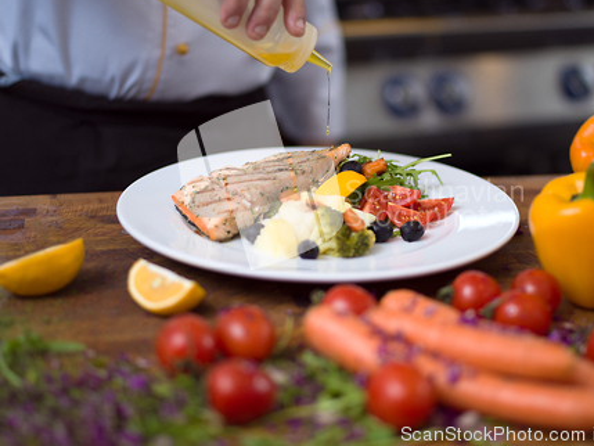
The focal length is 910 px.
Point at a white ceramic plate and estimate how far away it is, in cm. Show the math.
Pixel: (384, 262)
Opposite edges: (121, 223), (514, 232)
Size in pixels = sqrt((514 - 121)^2 + (232 - 223)^2) = 393 px
Real size: about 27.6 cm
Distance from the camera = focal length * real size / size in pixels = 910 * 27.6 / 393 = 63.9 cm
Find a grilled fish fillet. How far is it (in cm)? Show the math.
Pixel: (252, 189)
Opposite edges: (183, 215), (349, 150)
Size in pixels = sqrt((349 - 183)^2 + (215 - 150)^2) = 178 px
Real size: about 14.0 cm
Distance from the camera = focal length * real size / size in pixels = 910 * 14.0 / 178 = 71.6 cm
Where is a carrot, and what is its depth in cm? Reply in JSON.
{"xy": [460, 378], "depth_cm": 47.2}
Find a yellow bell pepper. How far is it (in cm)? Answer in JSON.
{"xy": [590, 232], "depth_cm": 57.4}
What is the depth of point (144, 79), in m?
0.849
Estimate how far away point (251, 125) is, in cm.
86.8
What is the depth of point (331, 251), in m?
0.626
